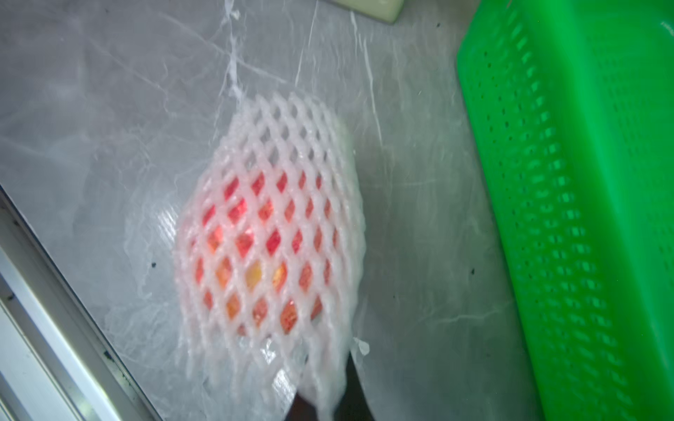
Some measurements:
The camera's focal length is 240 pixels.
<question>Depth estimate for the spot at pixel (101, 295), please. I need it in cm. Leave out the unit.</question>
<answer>15.6</answer>
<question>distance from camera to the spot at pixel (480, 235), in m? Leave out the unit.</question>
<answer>0.177</answer>
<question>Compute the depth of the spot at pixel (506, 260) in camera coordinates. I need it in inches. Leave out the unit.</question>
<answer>6.5</answer>
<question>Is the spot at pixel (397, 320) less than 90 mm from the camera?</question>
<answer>no</answer>
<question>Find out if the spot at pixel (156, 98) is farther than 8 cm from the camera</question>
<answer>yes</answer>
